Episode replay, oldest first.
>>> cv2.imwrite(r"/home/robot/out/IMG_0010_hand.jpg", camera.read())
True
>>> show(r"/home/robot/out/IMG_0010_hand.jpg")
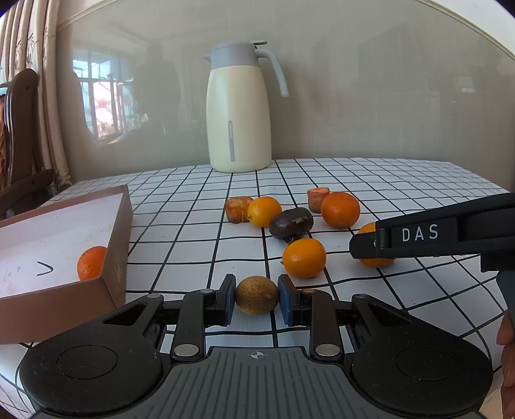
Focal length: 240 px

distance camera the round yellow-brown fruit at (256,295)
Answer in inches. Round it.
Approx. 5 inches.
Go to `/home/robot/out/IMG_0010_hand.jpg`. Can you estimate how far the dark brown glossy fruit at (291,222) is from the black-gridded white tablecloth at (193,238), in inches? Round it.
Approx. 4 inches.
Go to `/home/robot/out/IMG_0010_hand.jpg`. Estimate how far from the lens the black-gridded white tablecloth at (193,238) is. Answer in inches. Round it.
Approx. 10 inches.
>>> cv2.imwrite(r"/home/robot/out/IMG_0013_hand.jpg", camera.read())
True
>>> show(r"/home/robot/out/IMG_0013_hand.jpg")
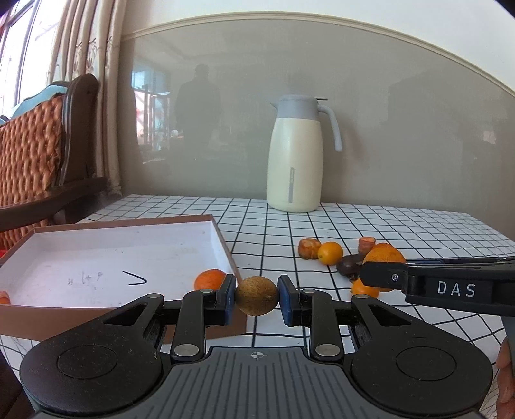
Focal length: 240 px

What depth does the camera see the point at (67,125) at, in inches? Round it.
Approx. 19 inches.
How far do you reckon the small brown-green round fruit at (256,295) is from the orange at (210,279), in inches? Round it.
Approx. 4 inches.
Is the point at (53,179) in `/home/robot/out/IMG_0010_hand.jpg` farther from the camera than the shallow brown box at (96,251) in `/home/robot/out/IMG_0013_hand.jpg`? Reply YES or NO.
YES.
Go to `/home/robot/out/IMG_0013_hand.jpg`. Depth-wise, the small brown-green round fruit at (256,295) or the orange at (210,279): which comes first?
The small brown-green round fruit.
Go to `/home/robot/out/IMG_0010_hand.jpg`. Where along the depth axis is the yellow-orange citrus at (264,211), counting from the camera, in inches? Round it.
Approx. 10 inches.
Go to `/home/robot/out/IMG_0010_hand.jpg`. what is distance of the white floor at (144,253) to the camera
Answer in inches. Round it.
Approx. 9 inches.
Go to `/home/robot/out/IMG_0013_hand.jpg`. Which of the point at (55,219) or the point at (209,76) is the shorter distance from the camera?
The point at (55,219).
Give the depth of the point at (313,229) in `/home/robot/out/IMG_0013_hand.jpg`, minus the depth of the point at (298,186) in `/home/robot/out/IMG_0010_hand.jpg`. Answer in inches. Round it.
3 inches.
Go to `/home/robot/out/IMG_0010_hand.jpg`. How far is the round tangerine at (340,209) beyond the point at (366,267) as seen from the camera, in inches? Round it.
Approx. 2 inches.
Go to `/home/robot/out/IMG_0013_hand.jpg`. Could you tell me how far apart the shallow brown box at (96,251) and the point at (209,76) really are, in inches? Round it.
Approx. 21 inches.
